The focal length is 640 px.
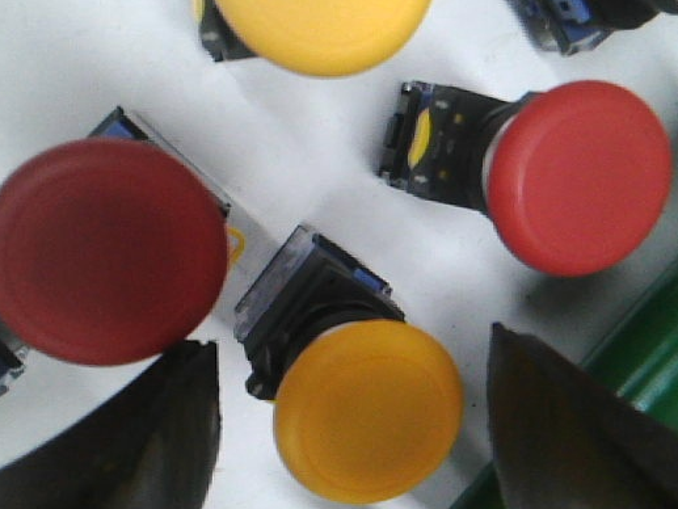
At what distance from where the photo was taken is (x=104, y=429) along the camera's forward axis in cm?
8.6

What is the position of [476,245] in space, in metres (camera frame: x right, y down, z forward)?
(0.045, -0.003, 0.207)

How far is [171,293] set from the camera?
0.361 feet

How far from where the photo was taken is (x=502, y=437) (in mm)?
116

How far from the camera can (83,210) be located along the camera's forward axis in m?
0.104

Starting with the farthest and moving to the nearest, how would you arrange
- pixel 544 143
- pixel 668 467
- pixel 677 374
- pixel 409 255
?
pixel 409 255
pixel 677 374
pixel 544 143
pixel 668 467

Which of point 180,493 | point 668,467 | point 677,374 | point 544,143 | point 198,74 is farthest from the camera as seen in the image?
point 198,74

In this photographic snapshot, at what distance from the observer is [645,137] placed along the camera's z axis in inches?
4.84

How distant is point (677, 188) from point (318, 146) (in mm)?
126

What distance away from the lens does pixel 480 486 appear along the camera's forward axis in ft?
0.523

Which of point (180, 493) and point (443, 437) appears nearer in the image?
point (180, 493)

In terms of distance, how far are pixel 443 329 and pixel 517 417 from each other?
0.104 meters

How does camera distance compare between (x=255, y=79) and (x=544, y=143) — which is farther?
(x=255, y=79)

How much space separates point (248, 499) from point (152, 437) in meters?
0.137

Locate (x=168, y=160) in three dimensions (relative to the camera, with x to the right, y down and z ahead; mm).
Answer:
(-29, -16, 108)

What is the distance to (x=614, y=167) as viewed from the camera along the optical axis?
12.3 centimetres

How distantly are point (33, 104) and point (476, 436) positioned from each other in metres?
0.173

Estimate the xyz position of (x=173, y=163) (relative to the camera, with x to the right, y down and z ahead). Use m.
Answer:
(-0.028, -0.015, 0.109)

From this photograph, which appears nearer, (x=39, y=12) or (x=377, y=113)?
(x=39, y=12)

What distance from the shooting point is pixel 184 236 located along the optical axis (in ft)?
0.355

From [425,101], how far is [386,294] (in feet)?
0.172

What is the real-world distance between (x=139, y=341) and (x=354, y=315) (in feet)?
0.181

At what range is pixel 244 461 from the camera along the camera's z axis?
0.208 metres
